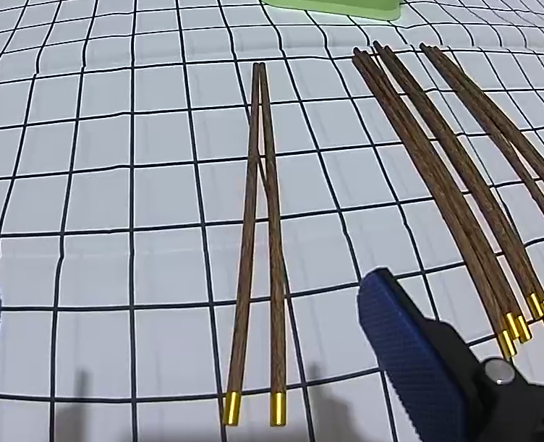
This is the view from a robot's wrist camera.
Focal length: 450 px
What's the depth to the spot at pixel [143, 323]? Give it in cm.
Roughly 21.1 cm
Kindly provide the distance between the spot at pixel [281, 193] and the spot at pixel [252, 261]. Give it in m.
Roughly 0.049 m
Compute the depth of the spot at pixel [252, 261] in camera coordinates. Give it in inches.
Roughly 9.4 in
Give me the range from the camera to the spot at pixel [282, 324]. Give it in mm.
Roughly 220 mm
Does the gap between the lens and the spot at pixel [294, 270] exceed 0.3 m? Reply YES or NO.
NO
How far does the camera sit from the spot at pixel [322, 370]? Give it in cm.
Roughly 21.0 cm
